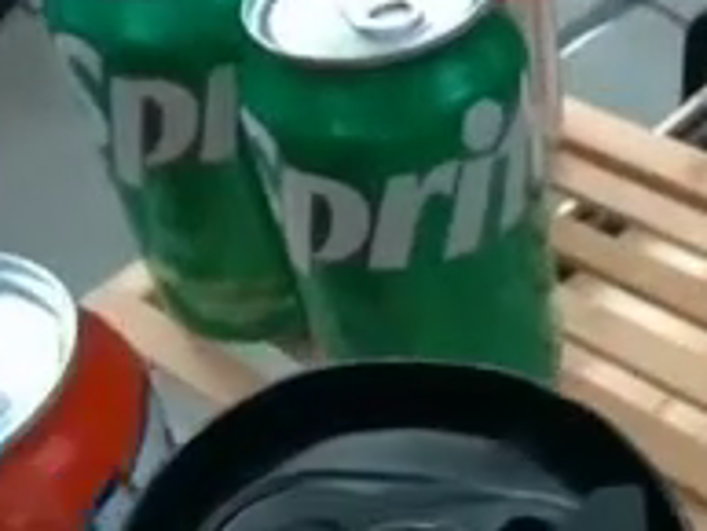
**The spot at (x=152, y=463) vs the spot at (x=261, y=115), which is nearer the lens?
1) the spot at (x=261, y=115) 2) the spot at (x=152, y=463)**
2

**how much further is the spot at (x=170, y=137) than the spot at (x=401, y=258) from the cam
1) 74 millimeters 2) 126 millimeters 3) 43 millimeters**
3

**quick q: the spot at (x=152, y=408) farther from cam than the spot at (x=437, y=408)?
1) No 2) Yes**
2

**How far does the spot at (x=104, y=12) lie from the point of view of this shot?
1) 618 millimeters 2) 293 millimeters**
2

